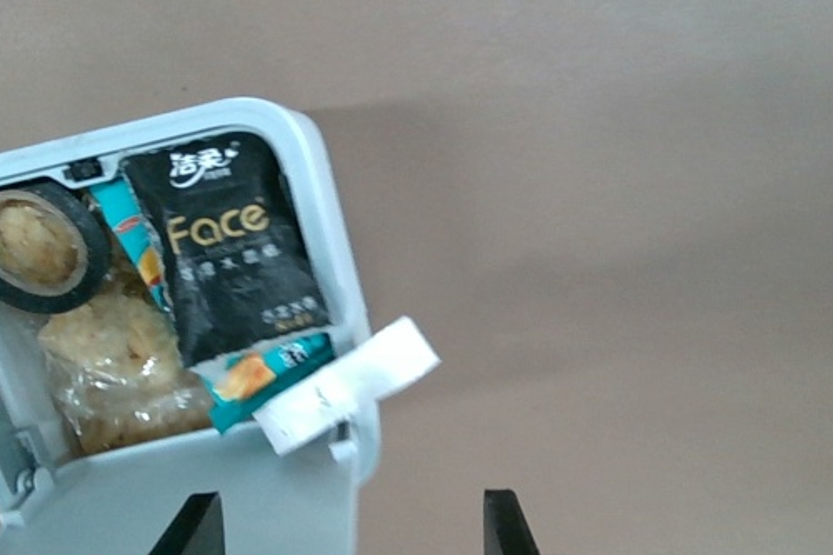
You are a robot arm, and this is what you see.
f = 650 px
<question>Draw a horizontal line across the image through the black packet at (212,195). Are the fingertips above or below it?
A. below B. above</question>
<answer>A</answer>
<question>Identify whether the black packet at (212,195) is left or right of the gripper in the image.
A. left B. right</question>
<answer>A</answer>
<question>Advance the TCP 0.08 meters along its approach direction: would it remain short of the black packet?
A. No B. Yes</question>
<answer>A</answer>
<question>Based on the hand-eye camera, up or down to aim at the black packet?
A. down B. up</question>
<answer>B</answer>
